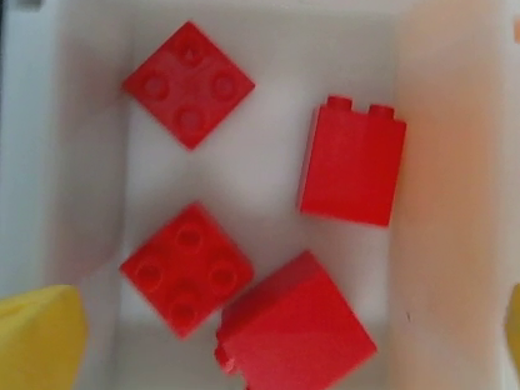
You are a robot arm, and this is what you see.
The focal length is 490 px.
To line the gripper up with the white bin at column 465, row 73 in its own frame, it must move 2.7 cm up.
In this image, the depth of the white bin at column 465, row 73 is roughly 13.2 cm.
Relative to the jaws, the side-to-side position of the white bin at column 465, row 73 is 4.7 cm right.
